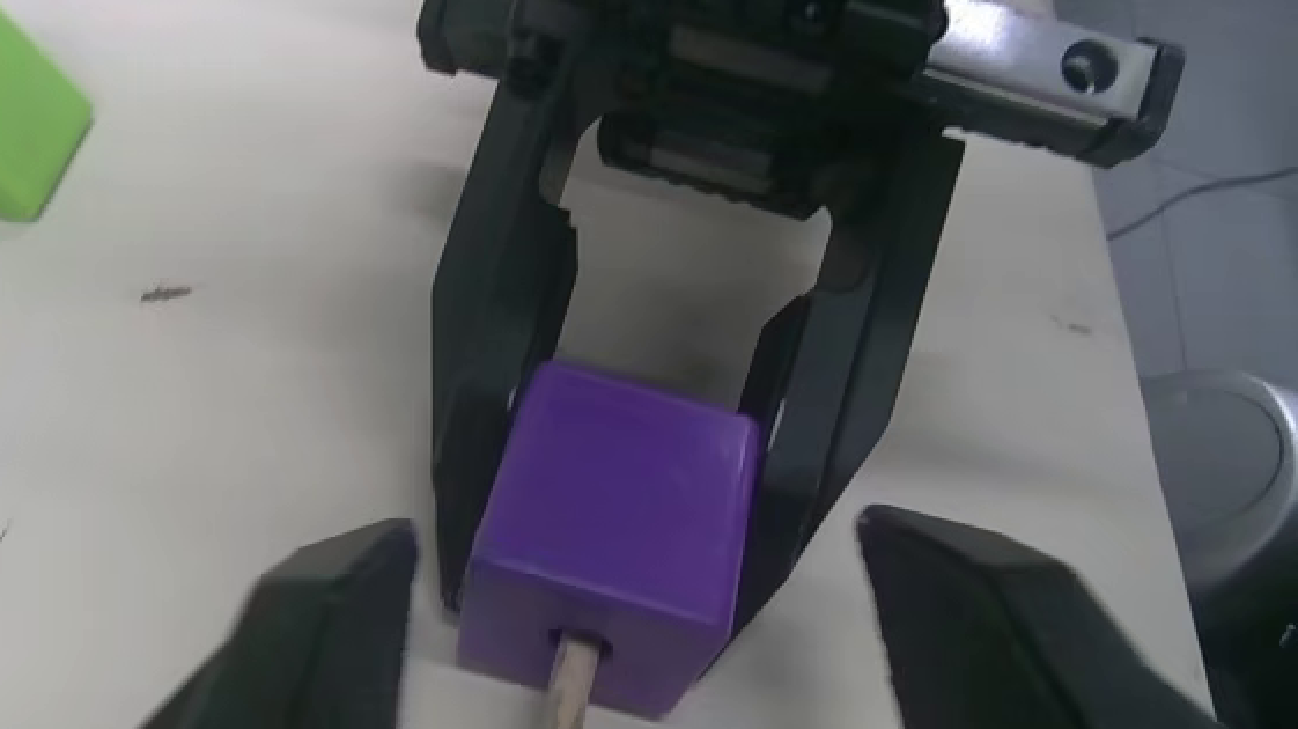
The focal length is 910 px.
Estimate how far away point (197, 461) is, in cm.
12.5
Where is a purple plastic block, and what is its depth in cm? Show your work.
Pixel: (611, 533)
Edges: (489, 509), (737, 576)
Size in pixels = sqrt((737 - 489)^2 + (576 - 509)^2) = 257 px
Actual size ≈ 2.7 cm
Depth = focal length * actual size / size in pixels = 910 * 2.7 / 257 = 9.6 cm
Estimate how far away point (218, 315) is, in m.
0.14
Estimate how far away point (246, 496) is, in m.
0.12
